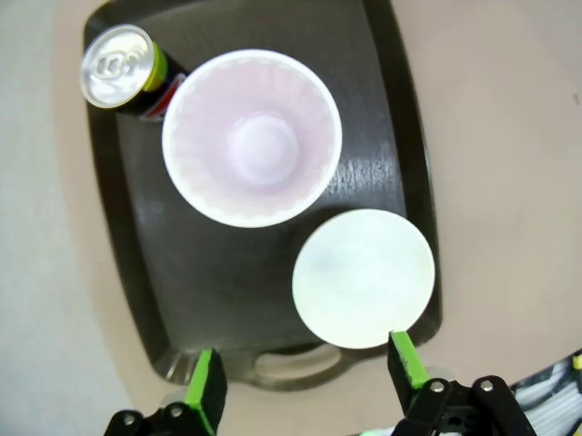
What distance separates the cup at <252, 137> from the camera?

About 0.274 metres.

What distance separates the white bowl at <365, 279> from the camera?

About 0.247 metres.

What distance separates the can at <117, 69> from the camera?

About 0.158 metres.

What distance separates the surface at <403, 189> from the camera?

About 0.286 metres.

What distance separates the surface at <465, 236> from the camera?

About 0.297 metres.

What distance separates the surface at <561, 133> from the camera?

About 0.281 metres.

